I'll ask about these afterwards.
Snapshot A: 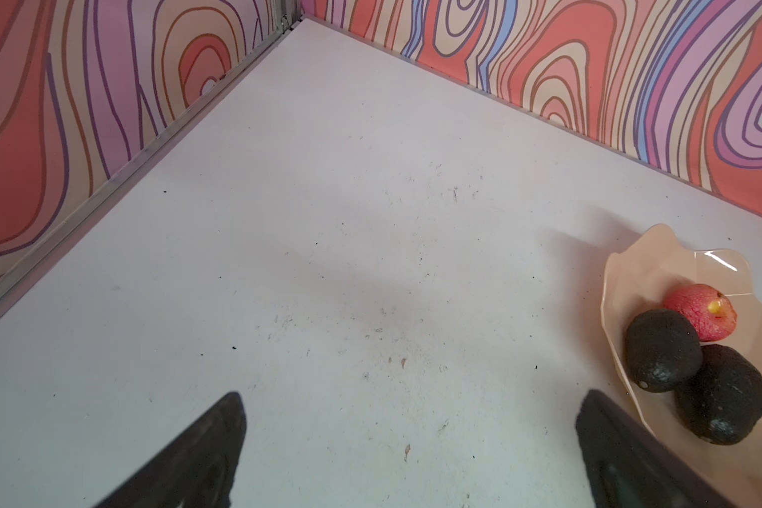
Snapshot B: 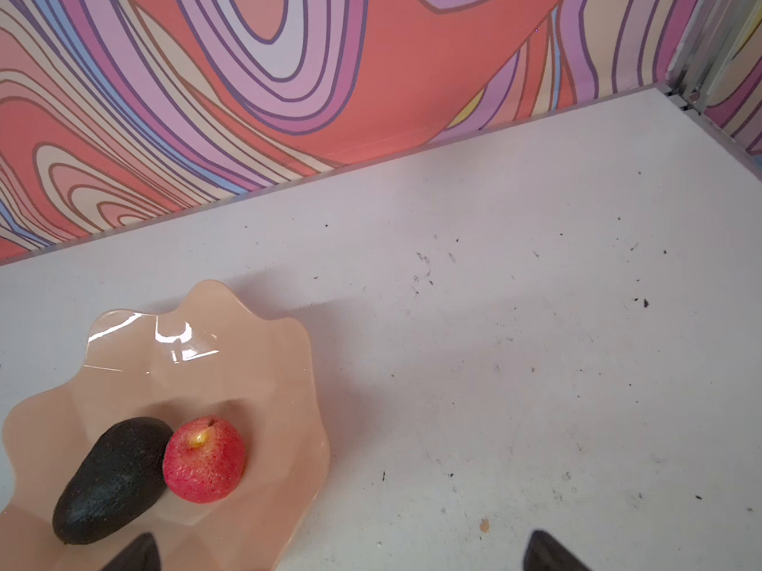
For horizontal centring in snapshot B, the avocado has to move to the right.
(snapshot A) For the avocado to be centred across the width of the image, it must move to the left.
